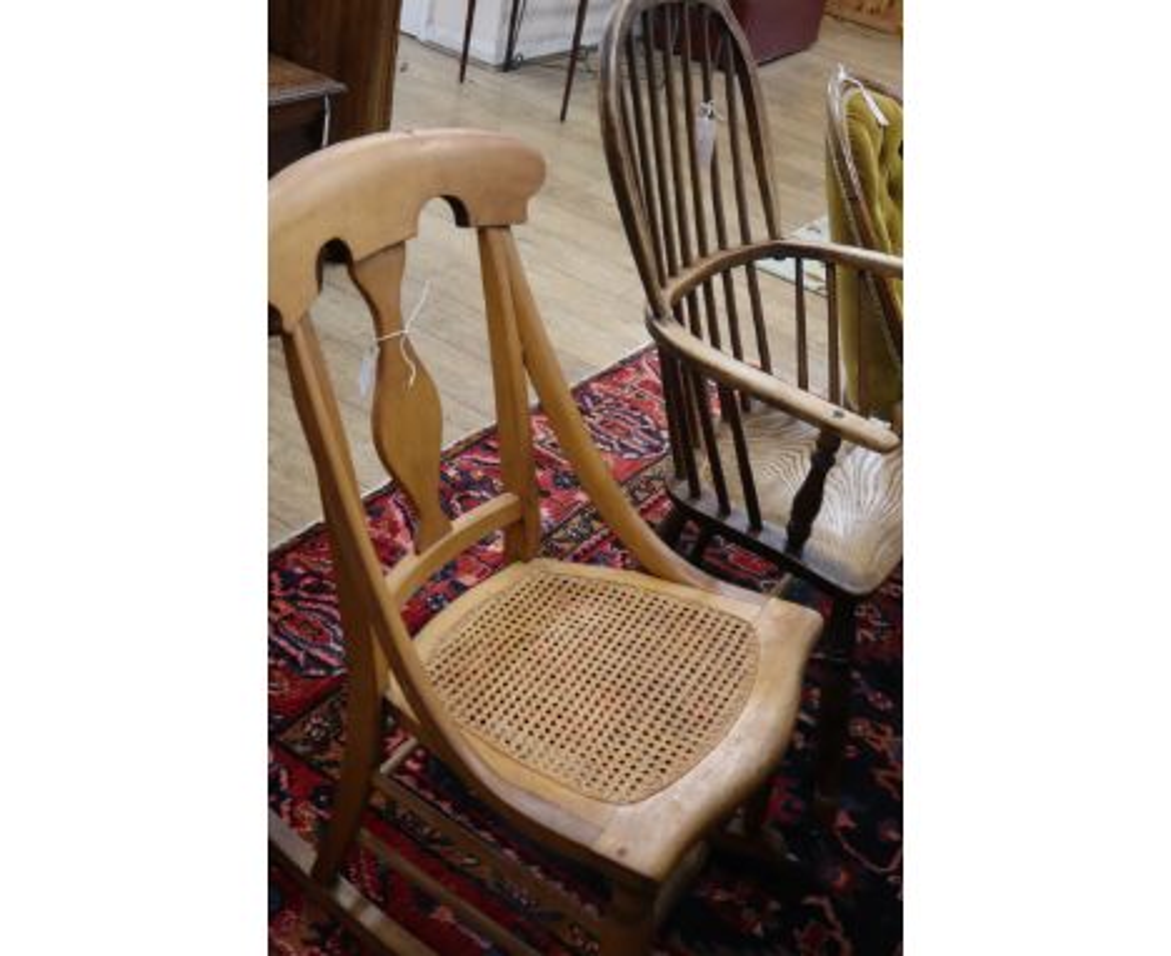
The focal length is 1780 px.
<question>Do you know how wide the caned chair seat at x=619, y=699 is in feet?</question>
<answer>1.5</answer>
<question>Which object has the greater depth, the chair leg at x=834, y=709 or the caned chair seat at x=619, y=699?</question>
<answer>chair leg</answer>
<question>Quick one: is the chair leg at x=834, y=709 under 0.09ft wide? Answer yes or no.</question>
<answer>No</answer>
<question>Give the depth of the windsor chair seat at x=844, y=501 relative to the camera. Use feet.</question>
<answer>8.1</answer>
